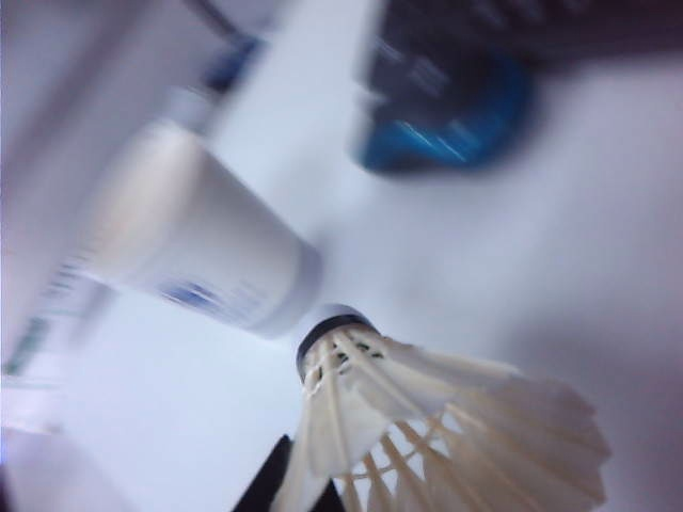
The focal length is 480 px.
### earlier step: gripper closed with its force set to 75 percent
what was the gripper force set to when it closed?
it was set to 75 percent.

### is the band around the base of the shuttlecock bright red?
no, it's dark, close to black

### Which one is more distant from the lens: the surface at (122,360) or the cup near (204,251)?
the surface at (122,360)

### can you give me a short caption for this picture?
a feathered shuttlecock held up close over a white surface, with blurry objects behind it.

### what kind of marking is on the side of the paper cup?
it has blurry blue printing on its pale side.

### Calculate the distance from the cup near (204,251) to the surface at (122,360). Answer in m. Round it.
0.22 m

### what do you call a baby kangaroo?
a baby kangaroo is called a joey.

